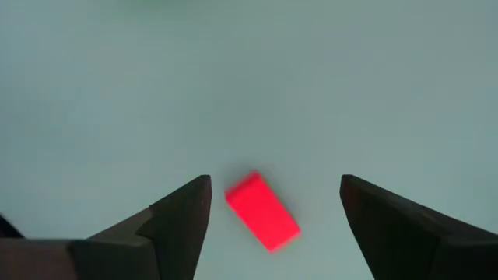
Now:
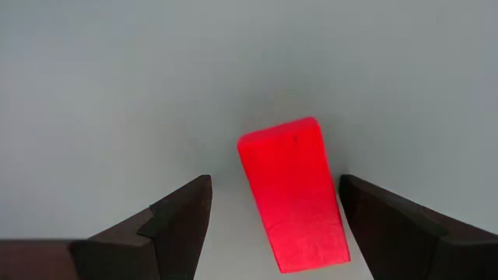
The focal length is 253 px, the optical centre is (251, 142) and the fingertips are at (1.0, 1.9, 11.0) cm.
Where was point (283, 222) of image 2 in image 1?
[261, 224]
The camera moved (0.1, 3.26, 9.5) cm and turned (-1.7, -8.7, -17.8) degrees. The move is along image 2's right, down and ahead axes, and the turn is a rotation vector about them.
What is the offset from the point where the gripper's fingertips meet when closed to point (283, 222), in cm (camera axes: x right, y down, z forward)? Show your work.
In image 1: (261, 224)
Lens distortion: small
Without the rotation = (261, 224) rotated by (1.7, 8.7, 17.8) degrees = (274, 222)
Parallax in x = 274 - 283 = -9 px, too small to triangulate
Depth ≈ 10.1 cm
Right of the camera = (x - centre x) * depth / focal length = (283 - 251) * 10.1 / 253 = 1.3 cm
Down from the camera = (y - centre y) * depth / focal length = (222 - 142) * 10.1 / 253 = 3.2 cm
Offset = (right, down, depth) - fingertips = (1.3, 3.2, 10.1) - (1.0, 1.9, 11.0) = (0.3, 1.3, -0.9) cm
Between the fingers? yes
